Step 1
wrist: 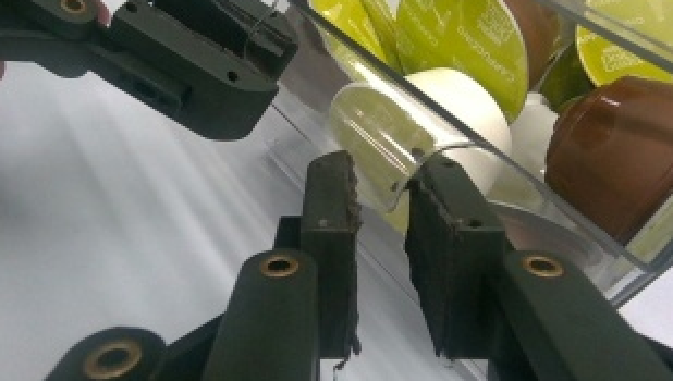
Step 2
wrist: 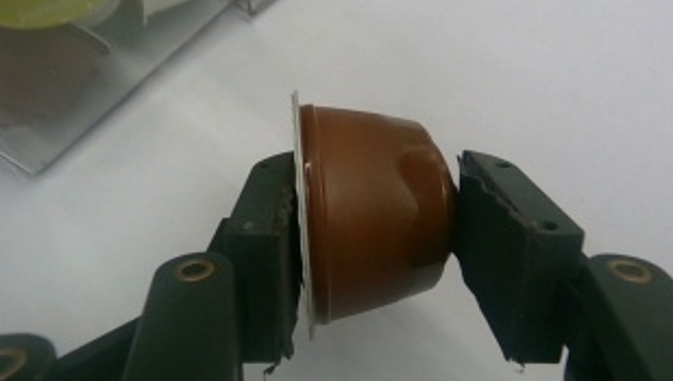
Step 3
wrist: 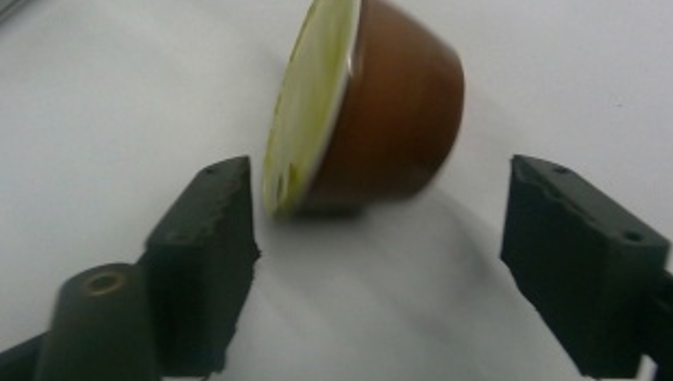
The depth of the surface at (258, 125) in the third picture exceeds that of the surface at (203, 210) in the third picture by 2 inches.
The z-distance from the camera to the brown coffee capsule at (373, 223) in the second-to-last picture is 3 inches.
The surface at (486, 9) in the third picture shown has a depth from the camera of 6 inches.
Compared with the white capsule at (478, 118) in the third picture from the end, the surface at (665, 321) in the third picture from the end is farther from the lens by 3 inches.
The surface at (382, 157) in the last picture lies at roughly 3 inches from the camera.
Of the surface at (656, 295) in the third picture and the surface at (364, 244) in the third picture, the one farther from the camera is the surface at (364, 244) in the third picture.
